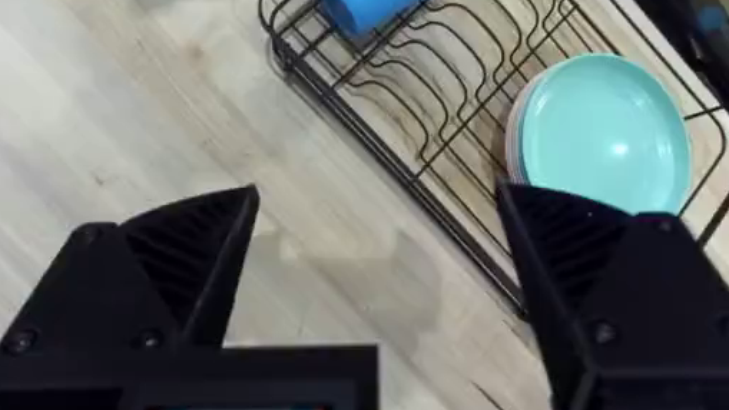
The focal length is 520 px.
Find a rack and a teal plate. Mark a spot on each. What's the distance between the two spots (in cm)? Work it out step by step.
Rack: at (450, 116), depth: about 49.8 cm
Teal plate: at (599, 129), depth: about 48.8 cm
Offset across the image: about 13.8 cm
Depth offset = 49.8 - 48.8 = 1.0 cm
Distance = sqrt(offset across the image^2 + depth offset^2) = sqrt(13.8^2 + 1.0^2) = 13.8 cm
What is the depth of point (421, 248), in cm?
47.3
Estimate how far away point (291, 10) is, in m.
0.476
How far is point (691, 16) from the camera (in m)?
1.635
